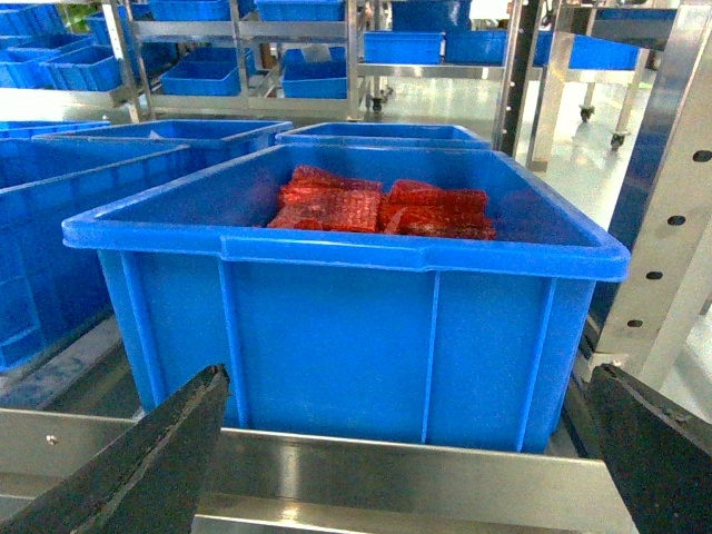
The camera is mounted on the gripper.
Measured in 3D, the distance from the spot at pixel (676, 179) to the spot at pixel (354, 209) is 36.4 cm.
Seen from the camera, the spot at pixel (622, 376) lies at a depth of 9.5 cm.
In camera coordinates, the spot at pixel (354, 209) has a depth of 59.2 cm.
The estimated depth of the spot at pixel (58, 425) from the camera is 31.5 cm.
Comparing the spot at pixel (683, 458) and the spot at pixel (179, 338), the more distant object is the spot at pixel (179, 338).
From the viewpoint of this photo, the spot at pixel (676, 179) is 31.4 cm away.
